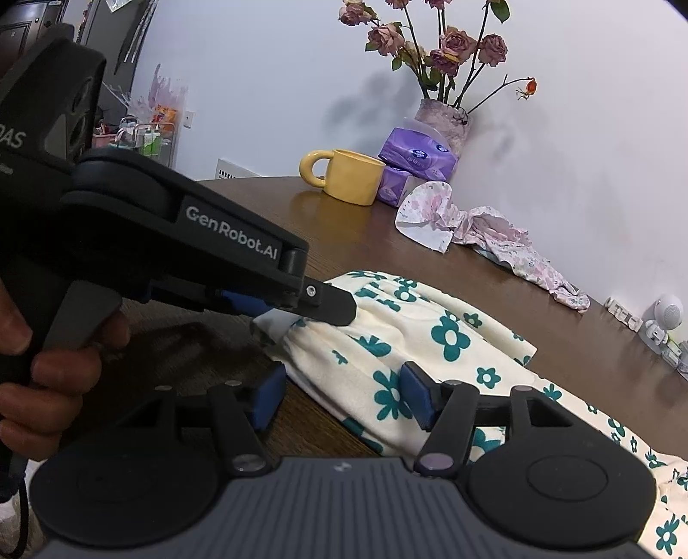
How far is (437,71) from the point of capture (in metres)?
0.573

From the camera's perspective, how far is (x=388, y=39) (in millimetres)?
479

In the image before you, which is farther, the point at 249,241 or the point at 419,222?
the point at 419,222

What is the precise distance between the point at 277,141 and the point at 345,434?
1.092 metres

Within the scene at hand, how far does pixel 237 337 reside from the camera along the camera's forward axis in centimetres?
18.9

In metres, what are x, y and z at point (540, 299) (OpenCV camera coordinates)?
(0.302, 0.014, 0.427)

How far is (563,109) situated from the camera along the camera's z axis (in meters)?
0.523

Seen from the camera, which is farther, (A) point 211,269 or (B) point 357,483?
(A) point 211,269

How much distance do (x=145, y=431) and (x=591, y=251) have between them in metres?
0.820

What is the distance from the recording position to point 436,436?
6.6cm

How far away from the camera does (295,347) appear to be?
161 mm

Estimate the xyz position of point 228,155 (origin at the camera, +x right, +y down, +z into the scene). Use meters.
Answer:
(-0.486, -0.571, 1.209)

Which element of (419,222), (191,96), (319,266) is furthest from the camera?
(191,96)

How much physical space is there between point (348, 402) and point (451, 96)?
74.9 cm

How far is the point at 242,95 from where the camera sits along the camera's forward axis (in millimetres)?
1075

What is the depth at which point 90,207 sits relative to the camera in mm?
59

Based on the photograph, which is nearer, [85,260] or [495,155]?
[85,260]

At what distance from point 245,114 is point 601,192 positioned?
4.014ft

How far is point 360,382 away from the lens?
0.487ft

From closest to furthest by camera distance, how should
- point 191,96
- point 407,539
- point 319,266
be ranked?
point 407,539 < point 319,266 < point 191,96

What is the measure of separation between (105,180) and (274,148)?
43.92 inches

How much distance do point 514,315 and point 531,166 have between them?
48.3cm

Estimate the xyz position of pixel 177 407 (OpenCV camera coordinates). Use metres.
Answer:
(-0.045, 0.031, 0.074)
